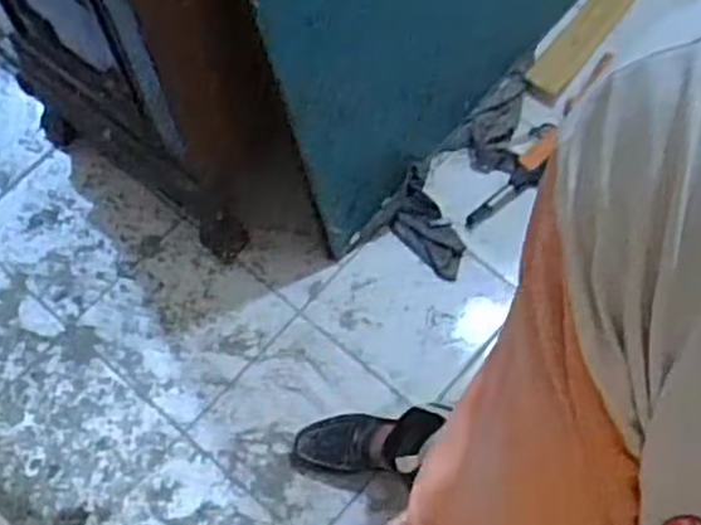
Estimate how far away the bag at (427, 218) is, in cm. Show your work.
Endpoints: (401, 185), (456, 279)
Real size ≈ 20.7 cm
Size in pixels = √((456 − 401)² + (279 − 185)²) = 109 px
Focal length ≈ 870 px
Distance from the camera = focal length × real size ÷ size in pixels = 870 × 20.7 ÷ 109 = 165.2 cm
